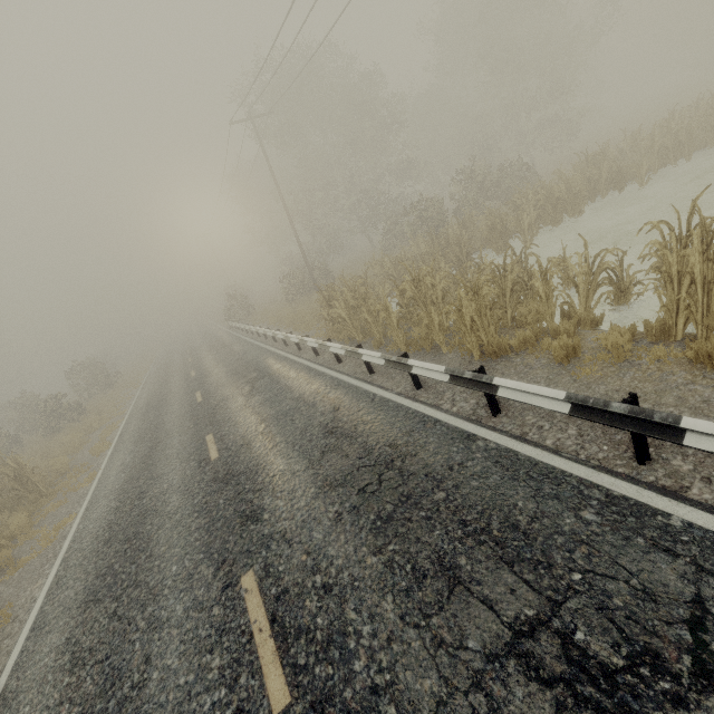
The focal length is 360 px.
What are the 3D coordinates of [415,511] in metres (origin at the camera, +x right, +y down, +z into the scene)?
(0.71, 1.88, 4.34)

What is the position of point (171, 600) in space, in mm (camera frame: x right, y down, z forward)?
(-2500, 3281, 4805)

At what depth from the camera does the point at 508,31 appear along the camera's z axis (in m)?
28.1

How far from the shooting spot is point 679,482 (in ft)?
11.4

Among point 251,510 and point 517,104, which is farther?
point 517,104

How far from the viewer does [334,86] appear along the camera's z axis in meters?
26.8

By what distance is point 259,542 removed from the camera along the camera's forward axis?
502 centimetres

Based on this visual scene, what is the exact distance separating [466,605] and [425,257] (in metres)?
14.0

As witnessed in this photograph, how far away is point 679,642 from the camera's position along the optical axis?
2.40 m

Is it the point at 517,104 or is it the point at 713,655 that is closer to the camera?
the point at 713,655

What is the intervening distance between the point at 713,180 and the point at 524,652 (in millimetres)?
17022

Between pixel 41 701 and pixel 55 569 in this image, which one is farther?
pixel 55 569

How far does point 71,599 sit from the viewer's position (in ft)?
19.6

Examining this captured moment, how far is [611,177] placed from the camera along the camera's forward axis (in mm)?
14594

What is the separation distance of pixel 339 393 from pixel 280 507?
3.46 metres

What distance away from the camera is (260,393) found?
11.1m

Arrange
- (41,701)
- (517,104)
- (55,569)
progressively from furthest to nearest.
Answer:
1. (517,104)
2. (55,569)
3. (41,701)

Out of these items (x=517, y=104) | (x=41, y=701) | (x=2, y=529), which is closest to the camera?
(x=41, y=701)

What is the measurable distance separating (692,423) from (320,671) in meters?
3.83

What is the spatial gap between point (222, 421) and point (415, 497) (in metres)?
7.37

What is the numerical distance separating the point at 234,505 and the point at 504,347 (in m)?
5.78

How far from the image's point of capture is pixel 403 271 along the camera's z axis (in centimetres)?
1507
